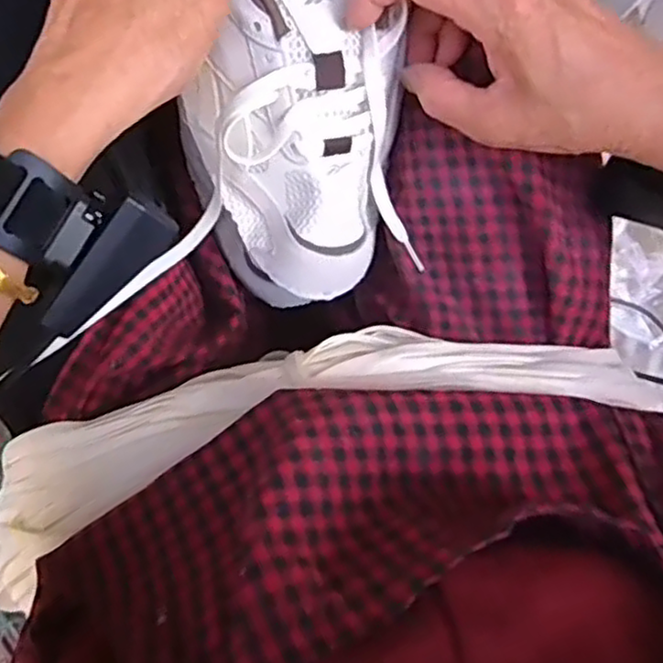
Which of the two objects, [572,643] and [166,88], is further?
[166,88]

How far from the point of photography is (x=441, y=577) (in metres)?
0.241

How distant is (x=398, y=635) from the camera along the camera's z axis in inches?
9.07

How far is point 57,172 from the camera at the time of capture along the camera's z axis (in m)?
0.244

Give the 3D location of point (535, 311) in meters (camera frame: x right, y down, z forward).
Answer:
(0.107, -0.012, 0.387)

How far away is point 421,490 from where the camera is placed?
302 millimetres

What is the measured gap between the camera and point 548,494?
317mm

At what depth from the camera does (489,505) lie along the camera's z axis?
1.007 feet

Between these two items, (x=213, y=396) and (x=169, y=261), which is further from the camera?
(x=169, y=261)

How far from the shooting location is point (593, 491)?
31.4 centimetres

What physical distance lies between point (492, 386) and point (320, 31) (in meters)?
0.192

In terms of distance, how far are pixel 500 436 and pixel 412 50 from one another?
0.202 meters

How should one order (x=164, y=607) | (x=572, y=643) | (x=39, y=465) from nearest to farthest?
1. (x=572, y=643)
2. (x=164, y=607)
3. (x=39, y=465)

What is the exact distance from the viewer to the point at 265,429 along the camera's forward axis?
0.305 metres

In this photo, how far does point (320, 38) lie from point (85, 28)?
0.407ft

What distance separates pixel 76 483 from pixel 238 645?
0.155 metres

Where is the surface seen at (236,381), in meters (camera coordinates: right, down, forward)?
(-0.050, 0.025, 0.357)

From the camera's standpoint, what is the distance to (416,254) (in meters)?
0.398

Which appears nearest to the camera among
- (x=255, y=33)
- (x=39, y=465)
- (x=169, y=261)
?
(x=255, y=33)

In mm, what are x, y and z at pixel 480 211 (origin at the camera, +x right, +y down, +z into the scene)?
(78, -64, 379)

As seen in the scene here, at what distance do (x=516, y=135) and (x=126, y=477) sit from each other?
245 mm

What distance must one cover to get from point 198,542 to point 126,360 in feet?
0.367

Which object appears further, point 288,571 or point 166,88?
point 166,88
